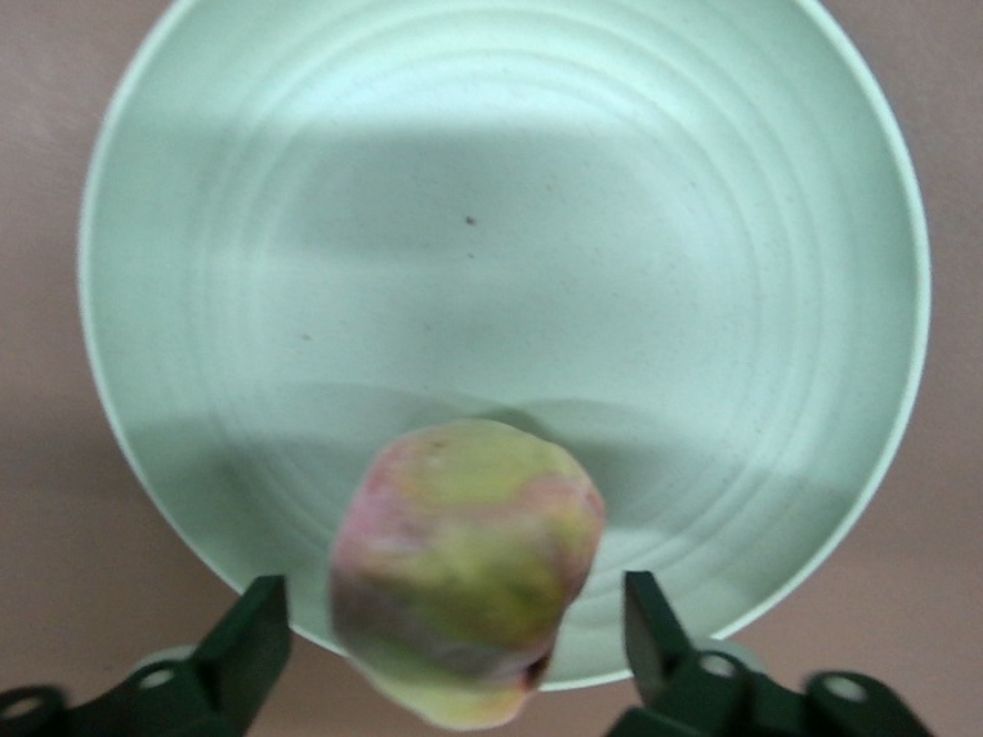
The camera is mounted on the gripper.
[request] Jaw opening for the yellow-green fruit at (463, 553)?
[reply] ~55 mm
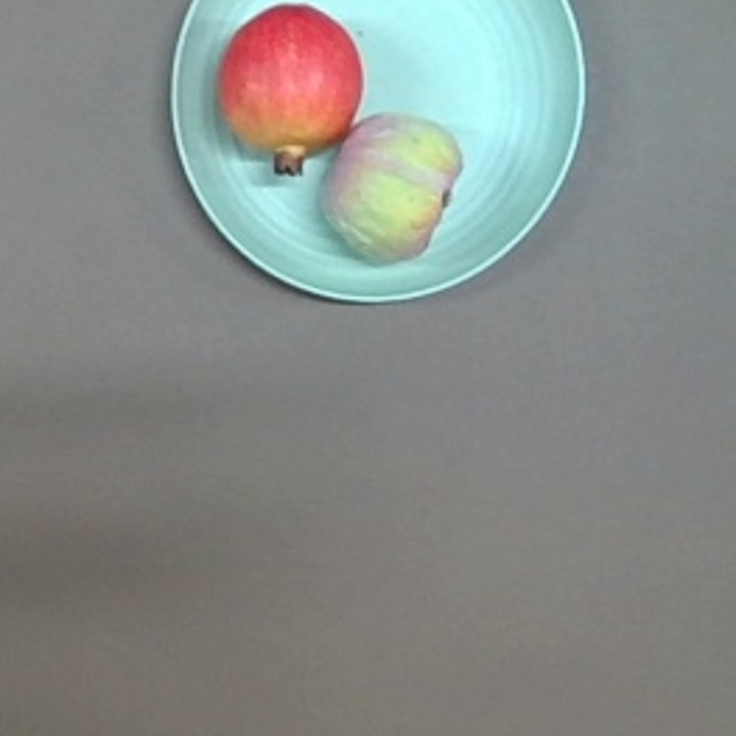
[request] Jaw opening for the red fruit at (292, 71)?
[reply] ~75 mm
